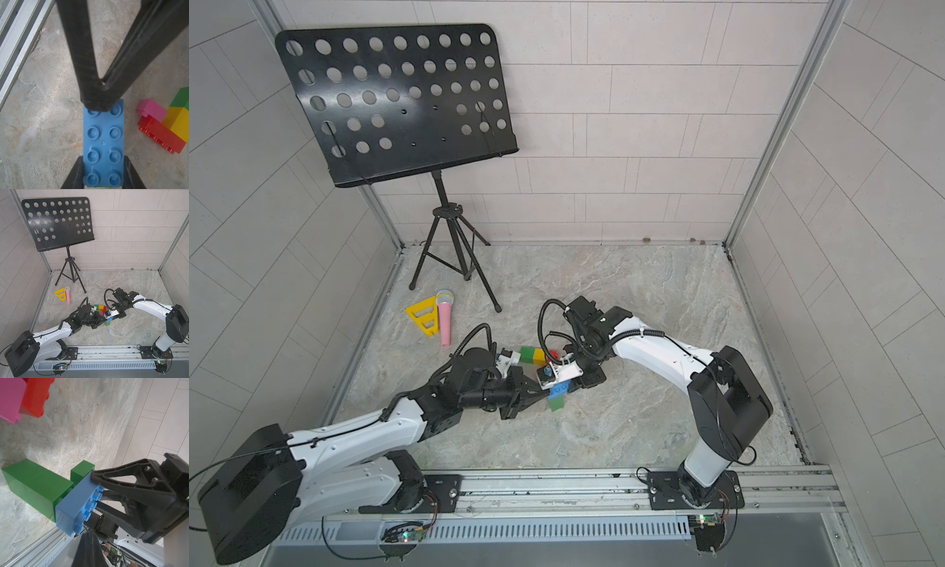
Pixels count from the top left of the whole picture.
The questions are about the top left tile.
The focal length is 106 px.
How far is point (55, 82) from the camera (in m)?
0.182
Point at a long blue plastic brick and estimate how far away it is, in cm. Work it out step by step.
Position in the image: (103, 139)
Endpoints: (83, 143), (124, 143)
Size in the image = 124 − 83 = 41 px
True size ≈ 3.3 cm
Distance = focal length × true size / size in the image = 106 × 3.3 / 41 = 8.5 cm
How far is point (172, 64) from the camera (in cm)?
20.0
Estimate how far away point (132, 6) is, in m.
0.197
